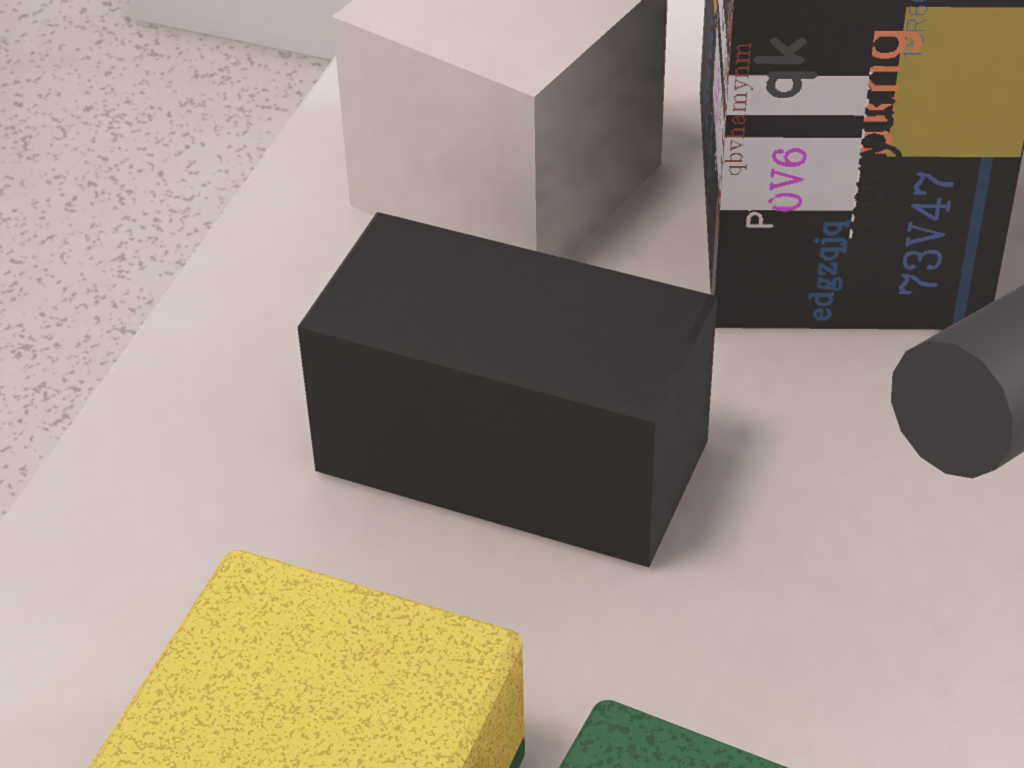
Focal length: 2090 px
range point [554, 347] to the cube at [501, 112] - 8.0 centimetres
sensor-to-cube at [501, 112] distance - 50.1 centimetres
the block at [510, 385] depth estimate - 44.1 centimetres
far object point [41, 639] vs point [974, 358] - point [41, 639]
estimated 3D distance, the block at [510, 385] to point [549, 94] - 8.9 centimetres
point [345, 571] camera depth - 46.7 centimetres
dist point [53, 740] to point [974, 358] - 22.4 centimetres
